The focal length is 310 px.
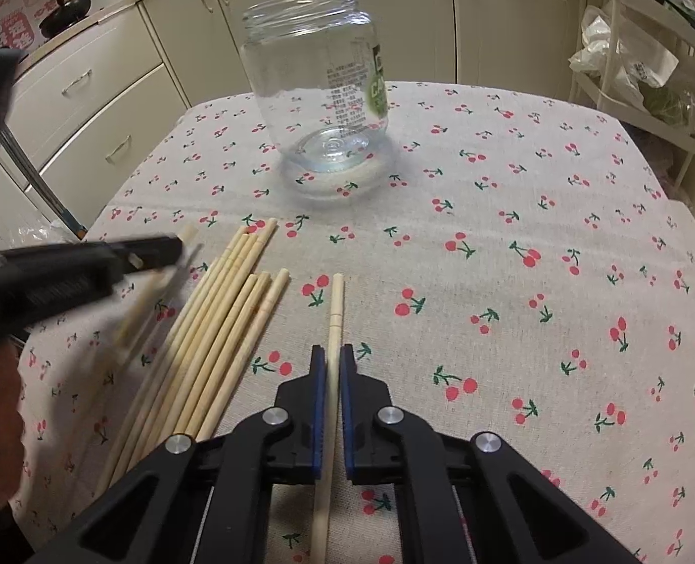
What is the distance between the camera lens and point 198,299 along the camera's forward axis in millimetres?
159

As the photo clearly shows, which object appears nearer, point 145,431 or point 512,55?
point 145,431

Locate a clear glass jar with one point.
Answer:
(320, 93)

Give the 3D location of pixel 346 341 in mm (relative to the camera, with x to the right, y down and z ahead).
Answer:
(0, 26, 136)

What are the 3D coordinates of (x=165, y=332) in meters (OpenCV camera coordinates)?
(-0.102, 0.029, 0.152)

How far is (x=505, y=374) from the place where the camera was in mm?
115

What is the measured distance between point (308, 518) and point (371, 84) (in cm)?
21.6

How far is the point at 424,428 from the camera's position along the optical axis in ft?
0.237

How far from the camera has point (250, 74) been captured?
0.148 m

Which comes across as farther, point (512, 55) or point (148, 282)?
point (512, 55)

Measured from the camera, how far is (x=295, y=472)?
64mm

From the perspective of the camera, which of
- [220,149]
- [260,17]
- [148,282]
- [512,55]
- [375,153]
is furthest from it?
[512,55]

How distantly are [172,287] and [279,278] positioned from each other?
7.4 centimetres

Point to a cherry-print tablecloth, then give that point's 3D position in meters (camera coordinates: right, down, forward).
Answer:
[507,265], at (0.081, -0.008, 0.142)

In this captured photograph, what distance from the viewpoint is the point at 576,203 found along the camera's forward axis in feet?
0.509

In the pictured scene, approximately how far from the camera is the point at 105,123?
0.768 metres

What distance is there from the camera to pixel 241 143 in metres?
0.247

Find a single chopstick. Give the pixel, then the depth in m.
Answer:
(335, 310), 0.142 m

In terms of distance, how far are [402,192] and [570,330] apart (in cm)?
12.3

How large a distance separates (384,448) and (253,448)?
32 mm
